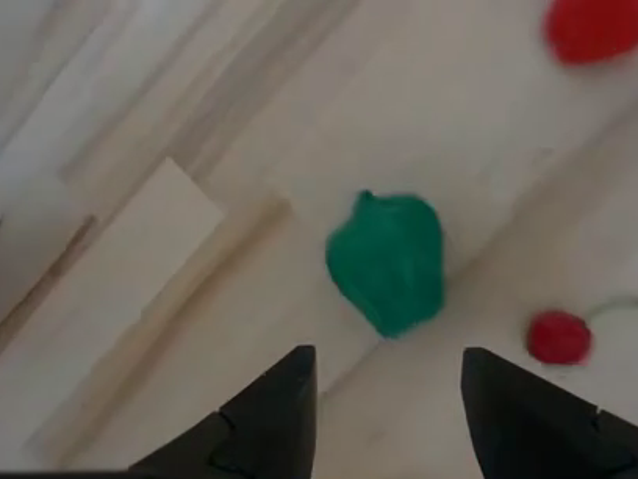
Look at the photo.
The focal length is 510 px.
The estimated width of the small red cherry located at [557, 338] is 1.0 in.
In this image, the depth of the small red cherry located at [557, 338] is roughly 8.2 in.
